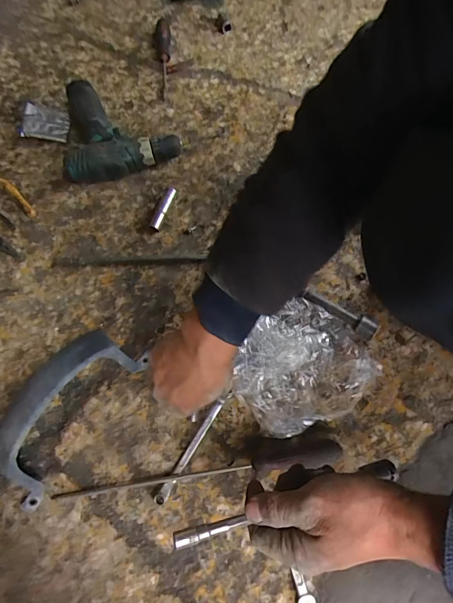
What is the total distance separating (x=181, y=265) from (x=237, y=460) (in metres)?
0.290

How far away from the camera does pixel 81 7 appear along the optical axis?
32.40 inches

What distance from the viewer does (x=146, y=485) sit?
1.482ft

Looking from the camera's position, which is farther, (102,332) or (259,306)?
(102,332)

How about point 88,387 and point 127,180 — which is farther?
point 127,180

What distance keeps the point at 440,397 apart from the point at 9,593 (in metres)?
0.571

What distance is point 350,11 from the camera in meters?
0.815

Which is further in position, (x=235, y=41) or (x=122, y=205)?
(x=235, y=41)

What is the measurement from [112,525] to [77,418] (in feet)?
0.455

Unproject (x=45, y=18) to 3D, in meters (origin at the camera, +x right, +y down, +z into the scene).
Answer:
(-0.402, -0.629, 0.812)

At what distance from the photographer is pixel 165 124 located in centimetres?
67.6

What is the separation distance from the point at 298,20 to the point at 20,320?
838 millimetres

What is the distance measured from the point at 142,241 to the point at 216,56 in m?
0.464

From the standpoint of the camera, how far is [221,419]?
1.567ft

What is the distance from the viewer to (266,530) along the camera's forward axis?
11.15 inches

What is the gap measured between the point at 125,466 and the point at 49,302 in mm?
265

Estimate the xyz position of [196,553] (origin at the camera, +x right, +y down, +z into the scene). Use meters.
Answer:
(-0.035, 0.293, 0.424)

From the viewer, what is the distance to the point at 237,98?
707mm

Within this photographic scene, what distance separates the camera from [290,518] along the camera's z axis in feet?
0.866

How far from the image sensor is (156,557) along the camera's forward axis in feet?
1.396

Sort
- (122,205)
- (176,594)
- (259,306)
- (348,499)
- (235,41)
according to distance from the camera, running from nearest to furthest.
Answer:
(348,499) → (259,306) → (176,594) → (122,205) → (235,41)

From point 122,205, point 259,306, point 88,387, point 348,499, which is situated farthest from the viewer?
point 122,205

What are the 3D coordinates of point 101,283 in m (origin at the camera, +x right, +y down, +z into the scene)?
(-0.191, -0.027, 0.560)
